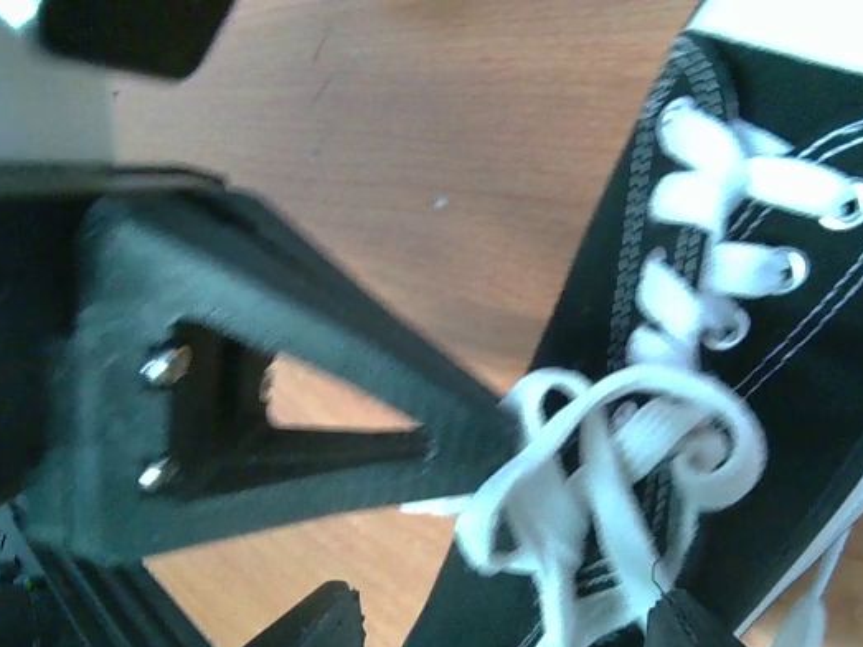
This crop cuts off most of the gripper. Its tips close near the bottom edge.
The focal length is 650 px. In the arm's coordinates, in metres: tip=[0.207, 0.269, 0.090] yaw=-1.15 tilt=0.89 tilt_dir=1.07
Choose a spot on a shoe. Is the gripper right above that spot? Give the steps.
Shoe: pixel (796, 288)
Spot straight below the gripper: (625, 605)
Offset right in the image ≈ 0.032 m
Offset up in the image ≈ 0.062 m
Image right, in the arm's axes = (cos(yaw), sin(yaw)) = (cos(-1.15), sin(-1.15)) = (0.408, -0.913)
Image up, in the arm's axes = (-sin(yaw), cos(yaw)) = (0.913, 0.408)
Move = offset right × image right + offset up × image up = 0.032 × (0.408, -0.913) + 0.062 × (0.913, 0.408) = (0.070, -0.004) m
New position = tip + move = (0.207, 0.269) + (0.070, -0.004) = (0.277, 0.265) m
Length of the move = √(0.070² + (-0.004)²) = 0.070 m
Lined up (within 0.02 m)? 0.070 ≥ 0.02, so no
